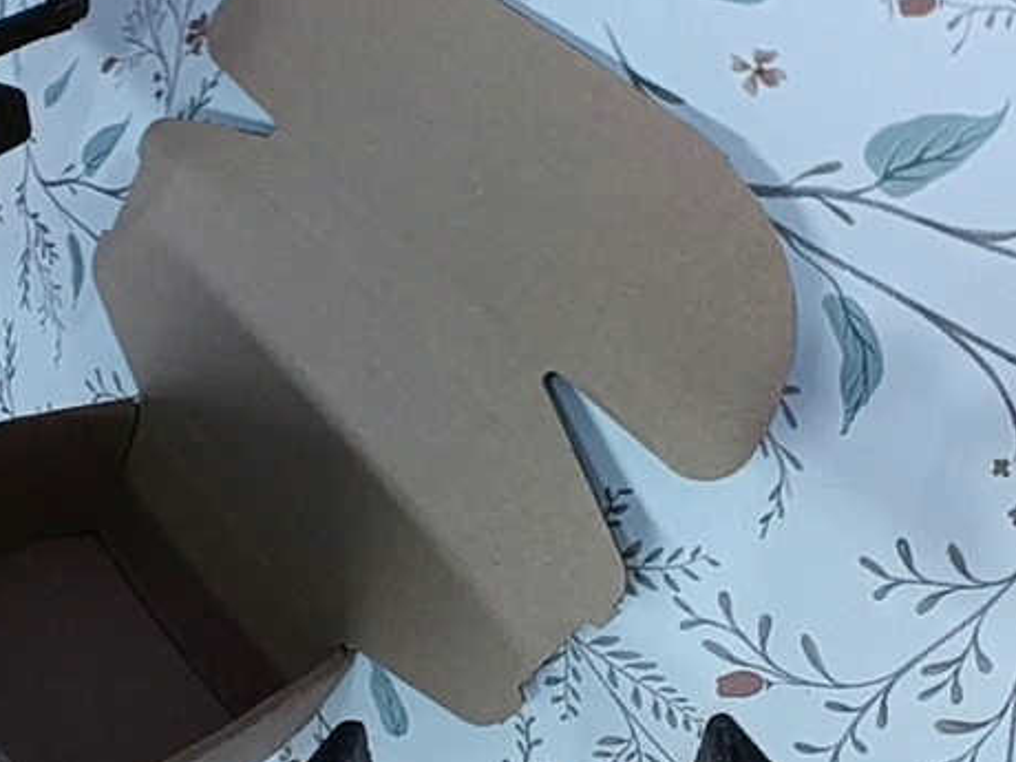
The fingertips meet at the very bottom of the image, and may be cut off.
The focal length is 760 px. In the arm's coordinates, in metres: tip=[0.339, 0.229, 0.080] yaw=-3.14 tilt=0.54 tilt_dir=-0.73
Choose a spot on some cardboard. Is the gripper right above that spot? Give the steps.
Cardboard: at (111, 597)
Spot straight below the gripper: (667, 576)
Offset right in the image ~ -0.185 m
Offset up in the image ~ -0.034 m
Image right, in the arm's axes = (cos(yaw), sin(yaw)) = (cos(-3.14), sin(-3.14)) = (-1.000, -0.002)
Image up, in the arm's axes = (-sin(yaw), cos(yaw)) = (0.002, -1.000)
Move = offset right * image right + offset up * image up = -0.185 * (-1.000, -0.002) + (-0.034) * (0.002, -1.000) = (0.185, 0.034) m
Target = tip + move = (0.339, 0.229) + (0.185, 0.034) = (0.524, 0.263) m
Length of the move = sqrt(0.185**2 + 0.034**2) = 0.188 m
Lined up (within 0.02 m)? 0.188 >= 0.02, so no
